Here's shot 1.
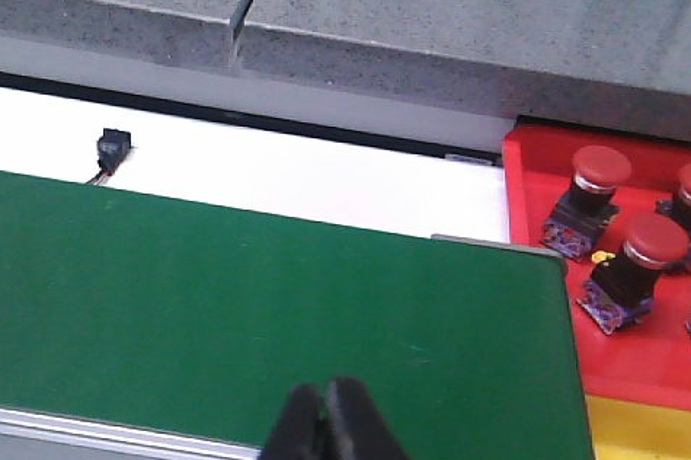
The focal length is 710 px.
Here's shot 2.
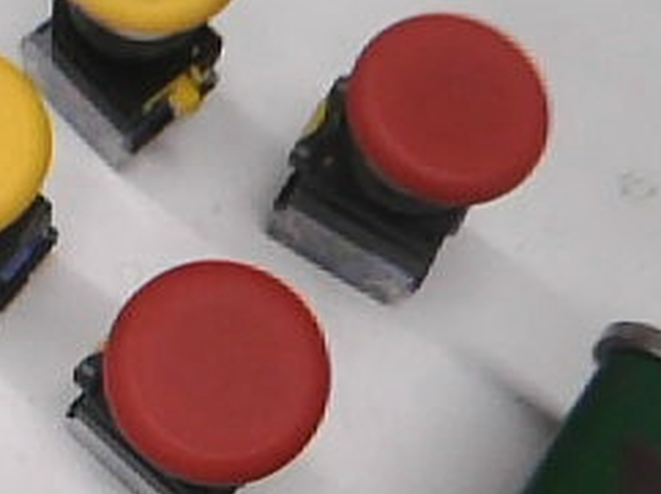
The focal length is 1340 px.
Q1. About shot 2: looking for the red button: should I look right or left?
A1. left

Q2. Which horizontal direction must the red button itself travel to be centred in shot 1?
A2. left

